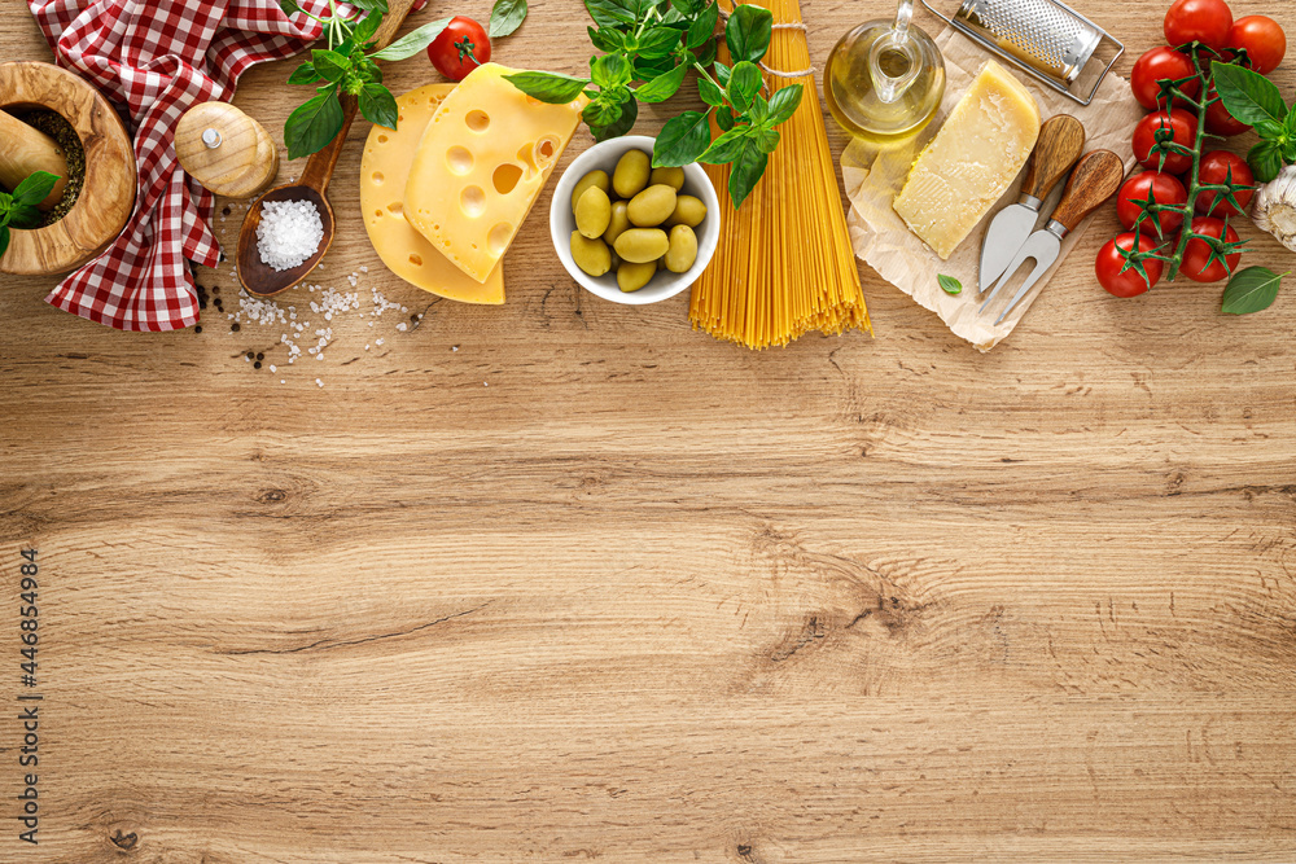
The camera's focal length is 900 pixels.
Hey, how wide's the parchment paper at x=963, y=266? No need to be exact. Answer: roughly 185 mm
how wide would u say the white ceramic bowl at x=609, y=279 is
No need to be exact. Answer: roughly 96 mm
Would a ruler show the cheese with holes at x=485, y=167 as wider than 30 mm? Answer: yes
